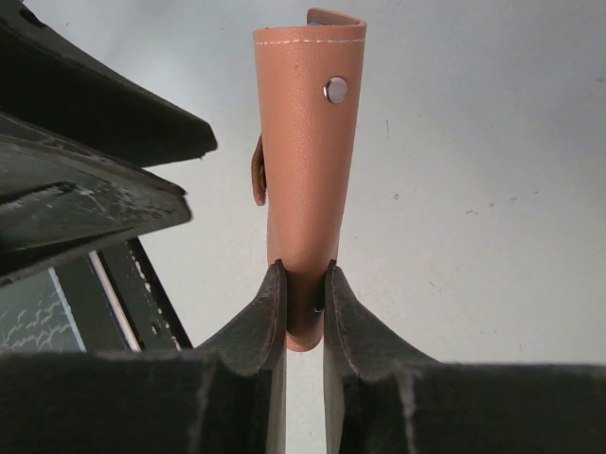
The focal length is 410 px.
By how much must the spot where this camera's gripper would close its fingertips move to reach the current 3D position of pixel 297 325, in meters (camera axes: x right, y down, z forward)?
(-0.004, 0.016, -0.012)

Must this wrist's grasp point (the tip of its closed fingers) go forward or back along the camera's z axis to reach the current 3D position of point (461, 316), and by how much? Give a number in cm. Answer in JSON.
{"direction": "forward", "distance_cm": 15.0}

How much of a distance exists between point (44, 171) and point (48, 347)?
476mm

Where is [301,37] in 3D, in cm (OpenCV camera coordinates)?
(0.0, -4.7, 10.2)

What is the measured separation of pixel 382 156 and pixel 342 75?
237 mm

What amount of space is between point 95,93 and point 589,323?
0.31 meters

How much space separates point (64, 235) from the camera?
0.14 m

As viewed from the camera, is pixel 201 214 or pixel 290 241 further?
pixel 201 214

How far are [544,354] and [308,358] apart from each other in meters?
0.18

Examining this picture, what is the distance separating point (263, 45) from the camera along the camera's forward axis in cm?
10.9

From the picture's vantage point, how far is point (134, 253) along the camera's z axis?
0.45m

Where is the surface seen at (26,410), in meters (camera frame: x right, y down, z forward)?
(-0.021, 0.014, 0.031)

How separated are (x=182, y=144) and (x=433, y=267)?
0.705 ft

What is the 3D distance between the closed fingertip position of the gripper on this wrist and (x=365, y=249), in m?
0.19

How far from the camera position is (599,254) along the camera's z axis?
0.26 metres

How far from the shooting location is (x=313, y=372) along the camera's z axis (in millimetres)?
348

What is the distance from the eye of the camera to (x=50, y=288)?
1.669 feet

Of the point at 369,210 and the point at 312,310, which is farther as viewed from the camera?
the point at 369,210

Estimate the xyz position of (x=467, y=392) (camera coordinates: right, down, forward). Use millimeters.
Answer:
(13, 13, 31)

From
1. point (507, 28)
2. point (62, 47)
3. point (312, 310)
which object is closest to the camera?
point (312, 310)

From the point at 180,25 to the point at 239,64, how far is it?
0.337 feet

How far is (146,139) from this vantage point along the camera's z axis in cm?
17.1

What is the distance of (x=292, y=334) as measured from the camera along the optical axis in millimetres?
142

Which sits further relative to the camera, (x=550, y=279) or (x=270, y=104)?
(x=550, y=279)

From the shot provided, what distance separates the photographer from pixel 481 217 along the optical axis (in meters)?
0.30

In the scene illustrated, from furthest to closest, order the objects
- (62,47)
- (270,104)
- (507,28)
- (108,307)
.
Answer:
(108,307) → (507,28) → (62,47) → (270,104)

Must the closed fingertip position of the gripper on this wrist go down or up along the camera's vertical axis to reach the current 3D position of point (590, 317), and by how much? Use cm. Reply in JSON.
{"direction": "down", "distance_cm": 4.3}
